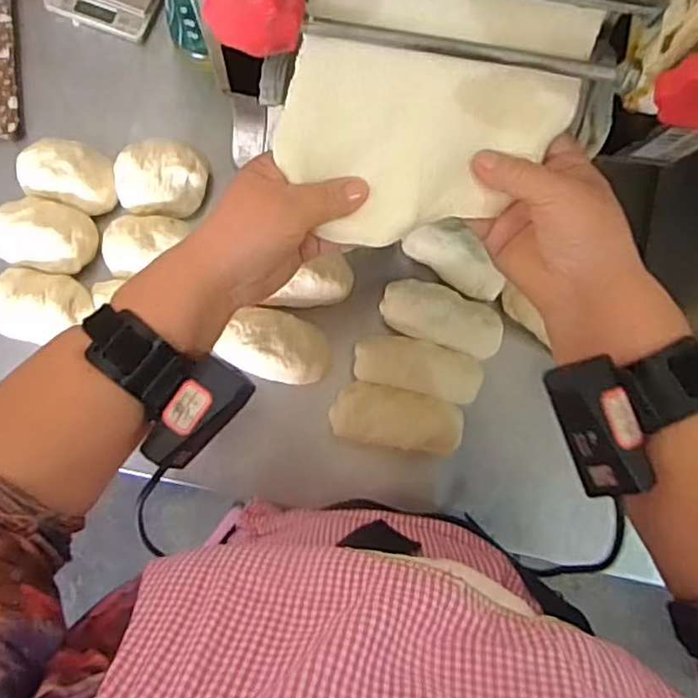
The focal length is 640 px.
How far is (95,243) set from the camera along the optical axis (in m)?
0.56

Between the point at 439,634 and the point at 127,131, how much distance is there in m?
0.53

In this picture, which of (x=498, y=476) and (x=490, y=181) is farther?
(x=498, y=476)

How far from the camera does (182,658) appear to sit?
25.2 cm

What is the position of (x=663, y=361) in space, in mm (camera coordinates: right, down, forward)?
(158, 6, 348)

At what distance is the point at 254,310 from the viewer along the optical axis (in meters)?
0.56

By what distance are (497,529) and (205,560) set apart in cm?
34.8

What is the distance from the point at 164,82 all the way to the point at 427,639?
0.55 m

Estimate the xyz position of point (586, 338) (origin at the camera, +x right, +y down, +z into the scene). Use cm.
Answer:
(12.8, -0.6, 37.1)

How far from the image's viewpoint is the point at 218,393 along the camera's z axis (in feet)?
1.16

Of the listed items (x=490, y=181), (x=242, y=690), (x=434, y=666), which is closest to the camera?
(x=242, y=690)

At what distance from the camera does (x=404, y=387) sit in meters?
0.55

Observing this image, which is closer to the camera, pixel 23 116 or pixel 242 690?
pixel 242 690

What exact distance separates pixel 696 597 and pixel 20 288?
0.52 metres

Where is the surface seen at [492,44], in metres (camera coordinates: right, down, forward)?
(0.077, -0.168, 0.365)

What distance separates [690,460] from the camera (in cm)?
33.7

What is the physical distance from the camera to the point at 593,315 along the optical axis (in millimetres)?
367

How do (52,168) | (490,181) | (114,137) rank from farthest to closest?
(114,137) > (52,168) > (490,181)

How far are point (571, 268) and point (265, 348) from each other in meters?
0.26

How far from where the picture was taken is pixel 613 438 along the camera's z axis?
1.088 ft

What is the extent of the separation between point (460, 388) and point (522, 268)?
187 millimetres

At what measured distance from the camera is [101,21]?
23.51 inches

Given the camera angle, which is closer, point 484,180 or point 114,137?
point 484,180
